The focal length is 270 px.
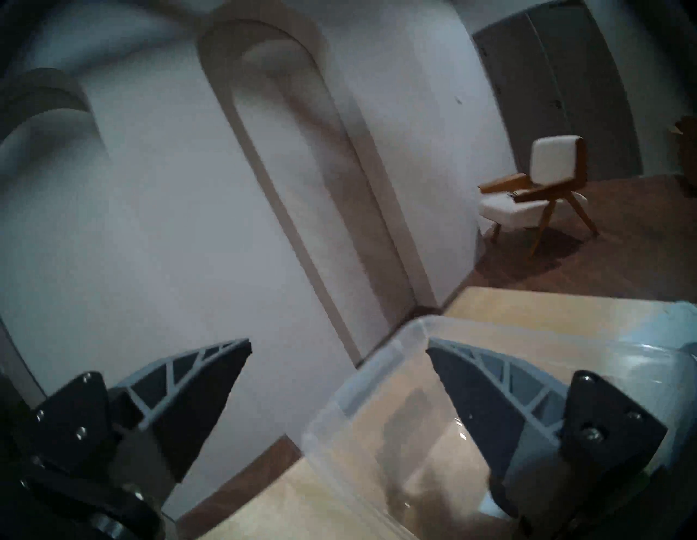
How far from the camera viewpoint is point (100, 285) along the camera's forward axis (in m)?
0.954

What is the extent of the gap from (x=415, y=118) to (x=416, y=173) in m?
0.428

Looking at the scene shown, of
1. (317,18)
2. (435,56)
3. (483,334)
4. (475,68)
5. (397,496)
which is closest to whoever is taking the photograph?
(483,334)

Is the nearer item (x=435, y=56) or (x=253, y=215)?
(x=253, y=215)

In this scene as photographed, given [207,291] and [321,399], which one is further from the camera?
[321,399]

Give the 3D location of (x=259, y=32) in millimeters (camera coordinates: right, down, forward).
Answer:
(-535, -1444, 1347)

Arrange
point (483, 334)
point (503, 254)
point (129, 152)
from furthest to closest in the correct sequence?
1. point (503, 254)
2. point (129, 152)
3. point (483, 334)

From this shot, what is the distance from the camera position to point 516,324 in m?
0.442

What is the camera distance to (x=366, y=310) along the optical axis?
1.808 m

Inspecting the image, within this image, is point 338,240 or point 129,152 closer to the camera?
point 129,152

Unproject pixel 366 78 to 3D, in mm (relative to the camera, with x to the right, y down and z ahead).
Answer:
(124, -1230, 1560)

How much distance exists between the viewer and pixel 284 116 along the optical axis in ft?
4.794

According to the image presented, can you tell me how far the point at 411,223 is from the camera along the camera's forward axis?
1766mm

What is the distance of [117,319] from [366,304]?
1.387m

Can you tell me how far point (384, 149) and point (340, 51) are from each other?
2.184ft

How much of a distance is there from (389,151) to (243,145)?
891 millimetres

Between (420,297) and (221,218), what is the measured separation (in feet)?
4.980

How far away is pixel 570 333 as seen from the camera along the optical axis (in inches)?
14.45

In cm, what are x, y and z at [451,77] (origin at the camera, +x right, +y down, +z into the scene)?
(114.7, -213.8, 261.3)

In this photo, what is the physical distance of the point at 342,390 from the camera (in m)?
0.258

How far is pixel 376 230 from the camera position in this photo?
6.095ft

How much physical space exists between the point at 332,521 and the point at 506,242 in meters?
2.643

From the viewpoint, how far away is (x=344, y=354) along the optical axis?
146.2cm
